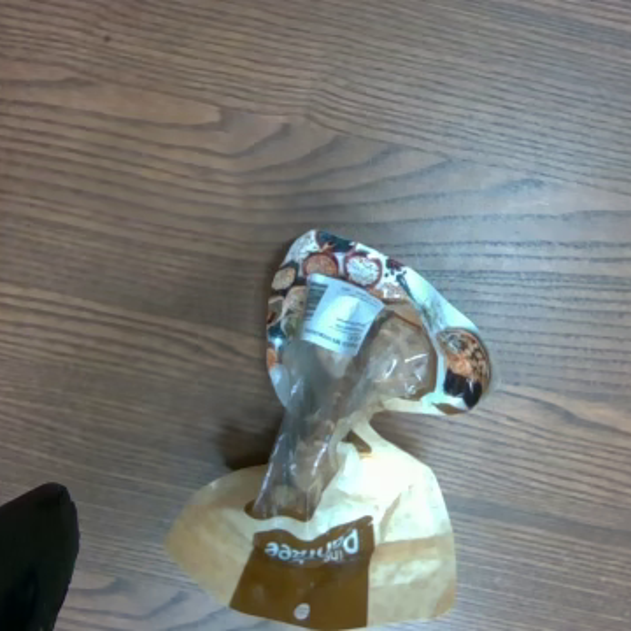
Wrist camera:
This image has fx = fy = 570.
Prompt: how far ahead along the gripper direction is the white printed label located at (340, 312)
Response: Approximately 191 mm.

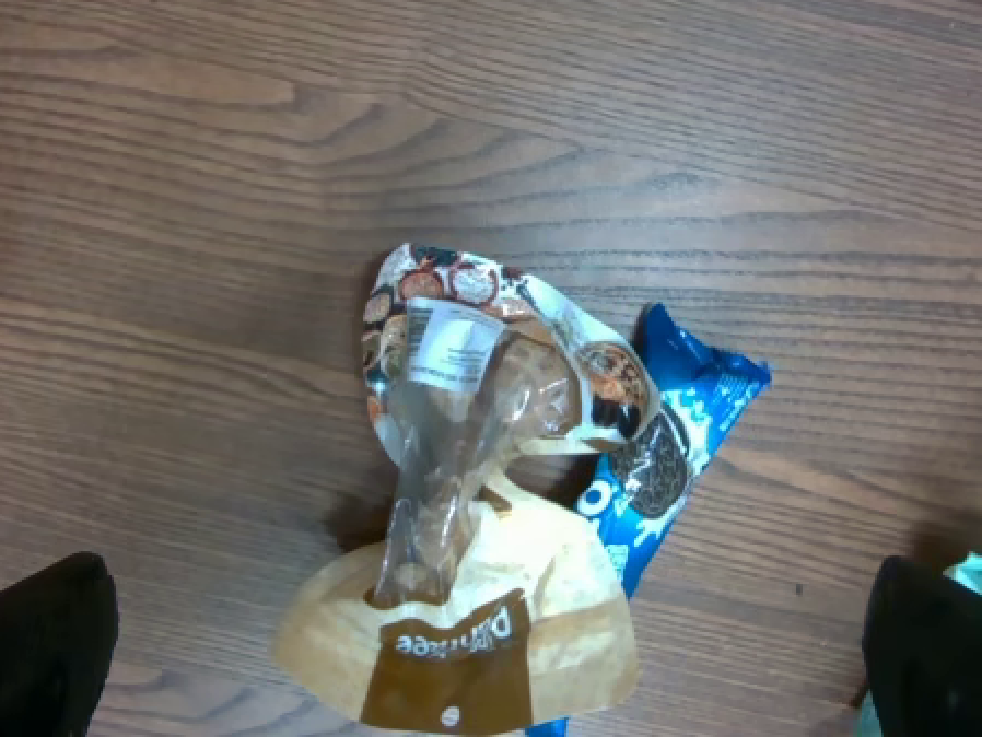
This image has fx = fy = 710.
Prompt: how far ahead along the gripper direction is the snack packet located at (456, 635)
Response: Approximately 138 mm.

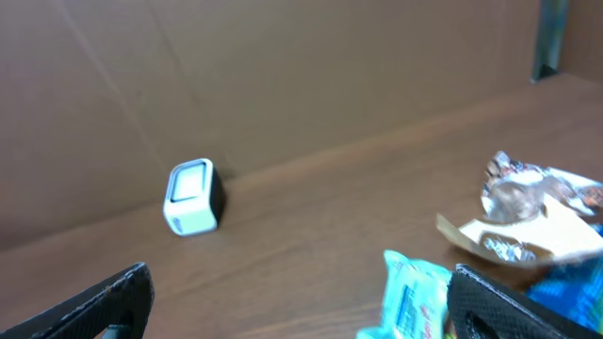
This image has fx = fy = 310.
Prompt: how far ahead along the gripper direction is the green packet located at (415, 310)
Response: Approximately 142 mm.

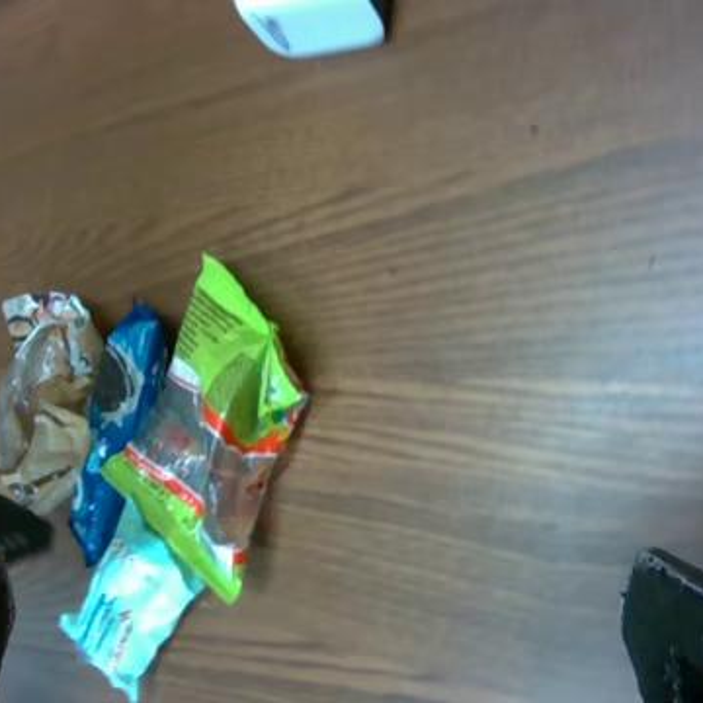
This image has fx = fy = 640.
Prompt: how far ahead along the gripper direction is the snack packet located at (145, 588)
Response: Approximately 251 mm.

